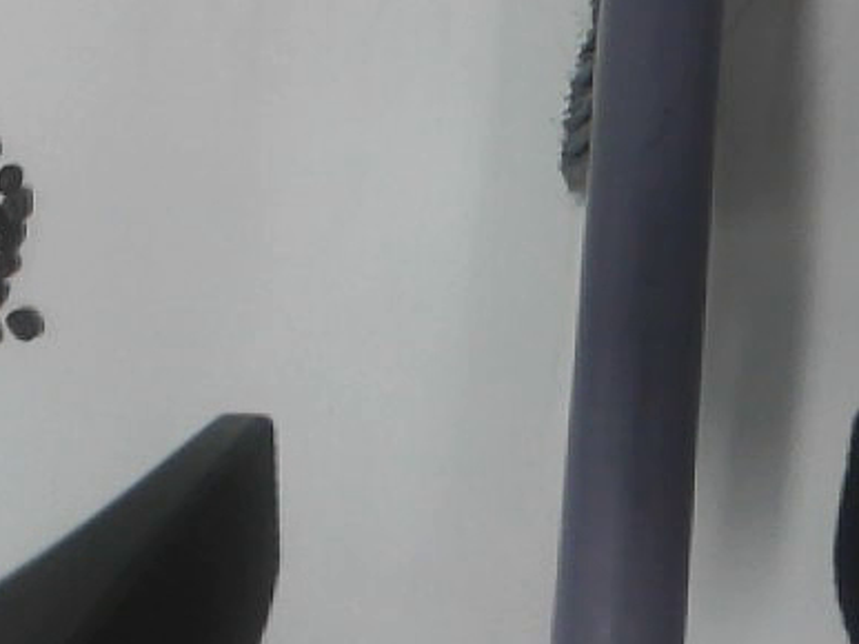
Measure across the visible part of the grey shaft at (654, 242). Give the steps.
Physical size ≈ 2.4 cm
Edge pixels: (587, 237), (707, 246)
Size in pixels = √((707 - 587)² + (246 - 237)²) = 120 px
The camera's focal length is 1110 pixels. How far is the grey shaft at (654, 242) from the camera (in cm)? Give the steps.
Depth = focal length · physical size / size in pixels = 1110 · 2.4 / 120 = 22.2 cm
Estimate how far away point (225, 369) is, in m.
0.364
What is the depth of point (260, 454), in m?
0.111
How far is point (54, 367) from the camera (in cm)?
36.7
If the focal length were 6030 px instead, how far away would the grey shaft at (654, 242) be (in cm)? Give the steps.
Depth = focal length · physical size / size in pixels = 6030 · 2.4 / 120 = 120.6 cm
